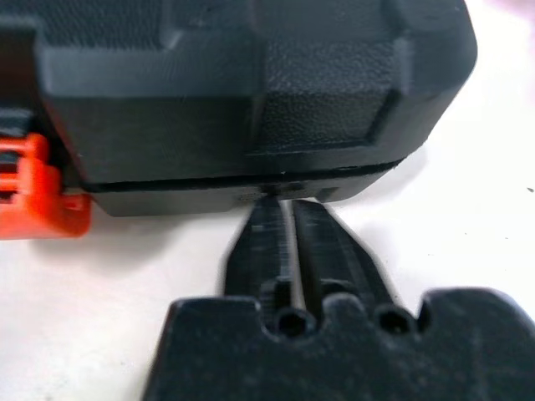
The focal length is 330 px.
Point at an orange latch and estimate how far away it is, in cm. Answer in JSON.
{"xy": [36, 210], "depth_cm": 6.9}
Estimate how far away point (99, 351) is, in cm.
9.0
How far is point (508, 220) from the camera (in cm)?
12.7
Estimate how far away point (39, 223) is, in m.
0.071
